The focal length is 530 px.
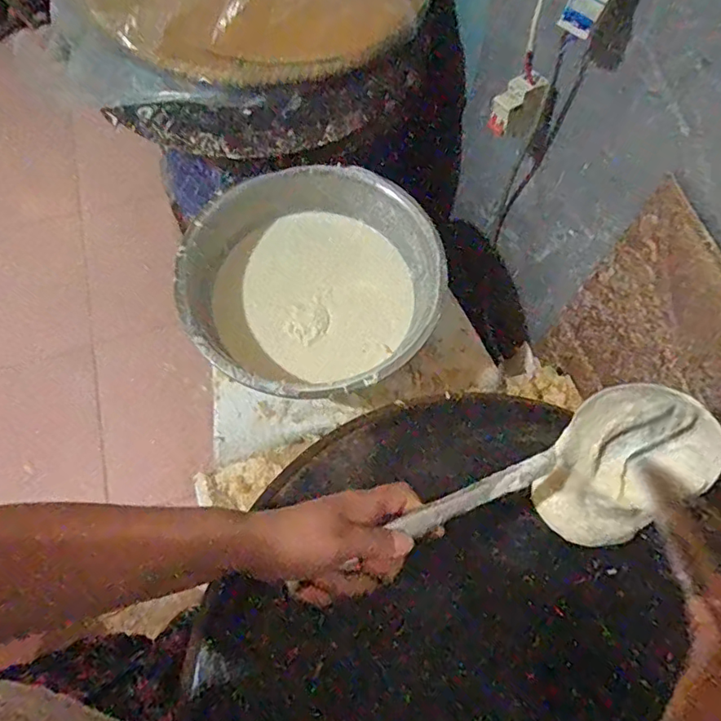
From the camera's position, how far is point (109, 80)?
2.418ft

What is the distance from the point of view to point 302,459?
551mm

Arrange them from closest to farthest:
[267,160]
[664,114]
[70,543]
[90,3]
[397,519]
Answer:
1. [70,543]
2. [397,519]
3. [664,114]
4. [90,3]
5. [267,160]

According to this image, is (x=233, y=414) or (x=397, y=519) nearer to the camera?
(x=397, y=519)

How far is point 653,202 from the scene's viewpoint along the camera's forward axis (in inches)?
23.34

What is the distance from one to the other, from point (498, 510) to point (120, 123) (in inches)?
30.55

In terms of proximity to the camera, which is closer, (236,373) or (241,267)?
(236,373)

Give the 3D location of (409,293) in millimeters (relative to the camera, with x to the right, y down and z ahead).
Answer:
(80, -114, 882)

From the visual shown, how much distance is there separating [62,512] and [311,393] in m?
0.388

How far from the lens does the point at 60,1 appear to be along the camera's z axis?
0.580 metres

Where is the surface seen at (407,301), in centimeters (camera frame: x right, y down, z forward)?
(7.7, -10.0, 87.9)

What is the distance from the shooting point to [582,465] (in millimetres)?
468

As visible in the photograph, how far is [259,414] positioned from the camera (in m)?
0.825

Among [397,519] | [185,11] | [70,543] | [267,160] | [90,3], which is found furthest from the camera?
[267,160]

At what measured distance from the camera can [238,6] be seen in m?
0.716

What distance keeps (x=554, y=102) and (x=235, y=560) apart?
683 millimetres

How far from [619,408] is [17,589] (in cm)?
45.1

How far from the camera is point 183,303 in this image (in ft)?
2.493

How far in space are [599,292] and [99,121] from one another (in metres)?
0.789

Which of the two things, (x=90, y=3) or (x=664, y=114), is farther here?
(x=90, y=3)

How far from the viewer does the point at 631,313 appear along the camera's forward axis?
67.9 cm

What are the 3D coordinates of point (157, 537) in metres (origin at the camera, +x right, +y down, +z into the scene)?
(-0.140, 0.120, 0.373)

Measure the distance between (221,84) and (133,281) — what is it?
12.98 inches
